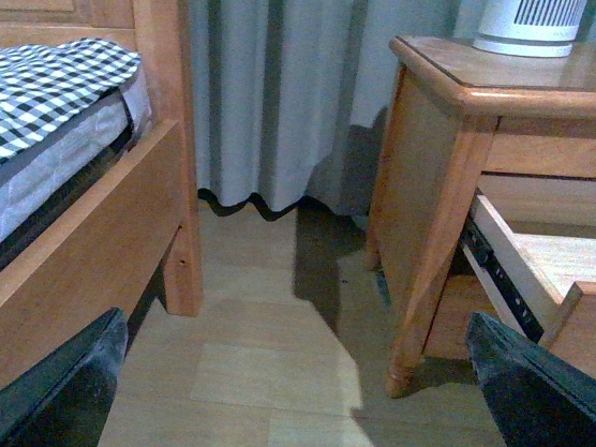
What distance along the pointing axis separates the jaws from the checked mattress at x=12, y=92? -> 30.1 centimetres
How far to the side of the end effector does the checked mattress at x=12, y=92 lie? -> 21.9 centimetres left
